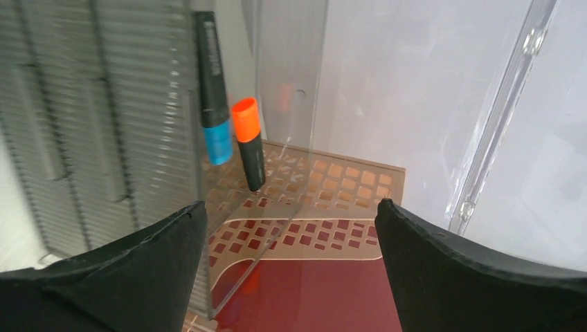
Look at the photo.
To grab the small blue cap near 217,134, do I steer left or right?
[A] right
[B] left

[B] left

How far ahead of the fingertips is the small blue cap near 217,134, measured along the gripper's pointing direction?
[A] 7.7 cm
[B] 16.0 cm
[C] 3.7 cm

[A] 7.7 cm

